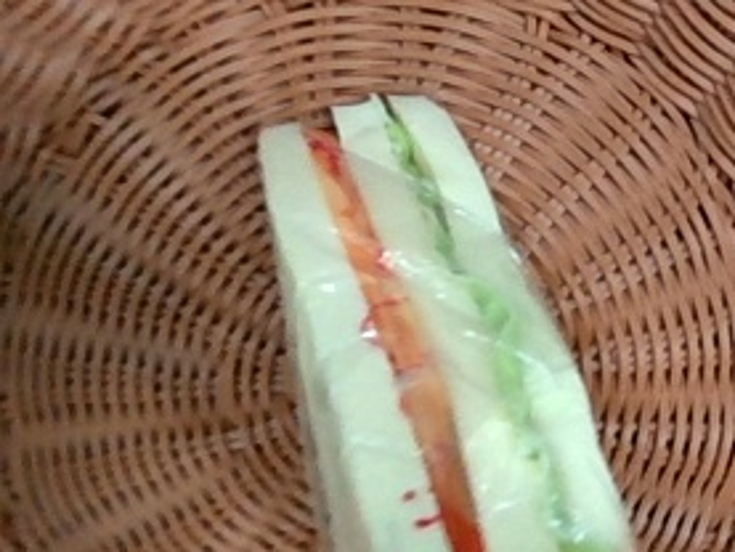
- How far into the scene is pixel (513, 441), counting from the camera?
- around 213mm
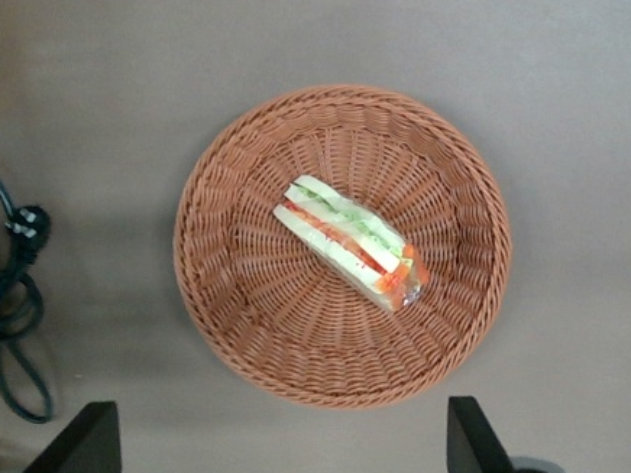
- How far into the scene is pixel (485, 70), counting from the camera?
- around 496mm
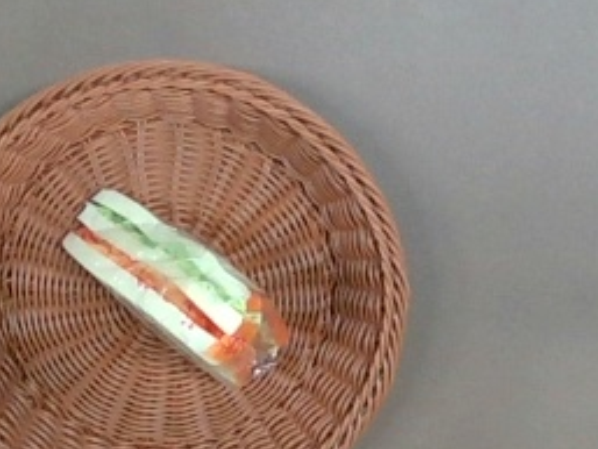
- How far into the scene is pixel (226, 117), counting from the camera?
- around 548mm
